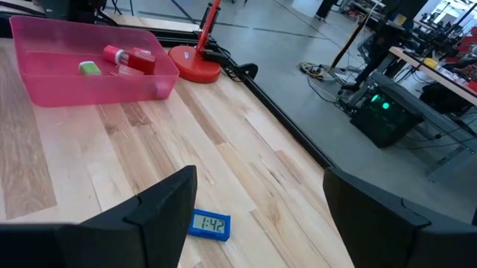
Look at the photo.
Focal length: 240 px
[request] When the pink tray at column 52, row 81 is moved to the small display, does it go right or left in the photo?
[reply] right
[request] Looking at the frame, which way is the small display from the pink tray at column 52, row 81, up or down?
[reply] down
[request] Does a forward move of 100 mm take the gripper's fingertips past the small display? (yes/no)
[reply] No.
